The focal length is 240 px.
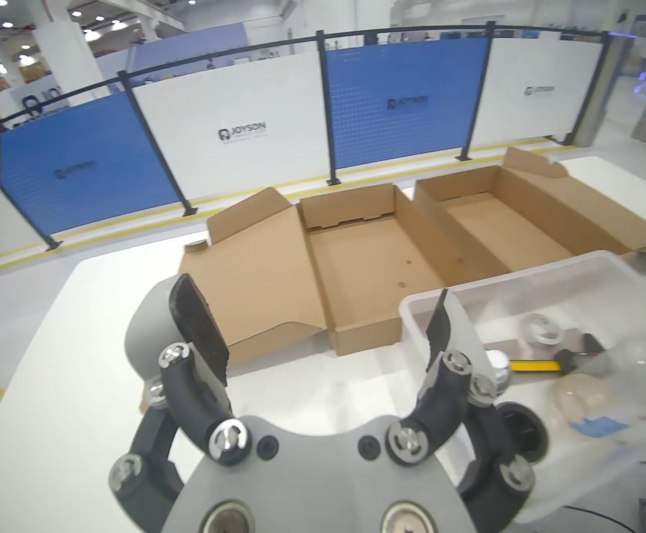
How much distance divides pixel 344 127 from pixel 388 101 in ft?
1.44

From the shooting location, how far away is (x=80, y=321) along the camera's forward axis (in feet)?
1.40

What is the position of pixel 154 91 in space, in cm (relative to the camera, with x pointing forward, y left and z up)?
(173.2, 125.4, 141.6)

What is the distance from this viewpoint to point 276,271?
0.39 m

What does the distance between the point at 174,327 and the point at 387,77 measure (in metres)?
2.60

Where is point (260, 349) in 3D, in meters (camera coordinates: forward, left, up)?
(0.283, 0.068, -0.085)

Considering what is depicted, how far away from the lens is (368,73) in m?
1.92

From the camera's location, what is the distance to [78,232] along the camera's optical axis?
2.37 meters

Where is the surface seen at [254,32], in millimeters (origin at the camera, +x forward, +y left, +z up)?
(1796, 512, 1947)

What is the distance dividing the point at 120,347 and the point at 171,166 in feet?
7.57

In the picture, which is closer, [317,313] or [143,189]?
[317,313]

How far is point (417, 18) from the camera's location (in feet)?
6.89

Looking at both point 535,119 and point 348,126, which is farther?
point 535,119

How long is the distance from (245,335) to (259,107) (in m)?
2.24

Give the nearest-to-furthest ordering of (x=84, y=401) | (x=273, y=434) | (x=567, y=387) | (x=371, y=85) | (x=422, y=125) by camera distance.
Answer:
1. (x=273, y=434)
2. (x=567, y=387)
3. (x=84, y=401)
4. (x=371, y=85)
5. (x=422, y=125)

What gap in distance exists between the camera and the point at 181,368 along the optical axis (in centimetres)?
7.9

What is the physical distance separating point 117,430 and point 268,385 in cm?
20.3

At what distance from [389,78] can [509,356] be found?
2.46 metres

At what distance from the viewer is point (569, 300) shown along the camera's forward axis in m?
0.34

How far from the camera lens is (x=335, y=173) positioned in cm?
243.9

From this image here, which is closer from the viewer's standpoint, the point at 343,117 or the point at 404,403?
the point at 404,403

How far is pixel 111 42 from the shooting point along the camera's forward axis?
1903mm

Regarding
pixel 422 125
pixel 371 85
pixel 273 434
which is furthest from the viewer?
pixel 422 125
